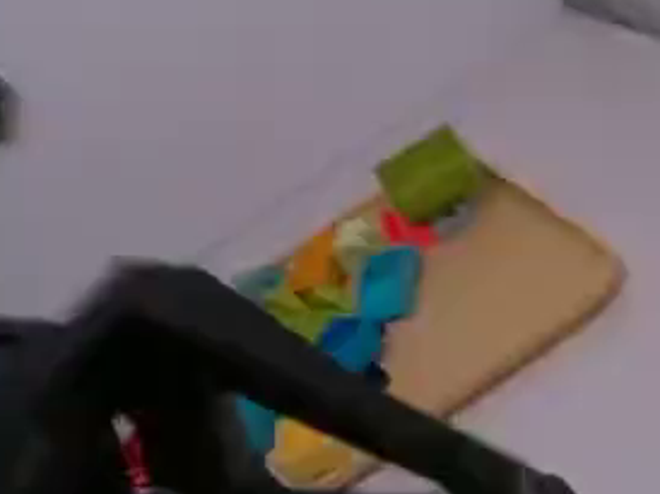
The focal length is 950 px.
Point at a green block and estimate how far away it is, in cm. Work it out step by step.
Pixel: (425, 179)
Edge pixels: (389, 201), (467, 154)
Span in the image = sqrt((467 - 389)^2 + (201 - 154)^2) = 91 px
True span: about 6.3 cm
Depth = focal length * true span / span in the image = 950 * 6.3 / 91 = 65.8 cm
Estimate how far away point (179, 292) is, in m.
0.18
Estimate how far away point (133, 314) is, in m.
0.17
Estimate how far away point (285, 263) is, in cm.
73.5
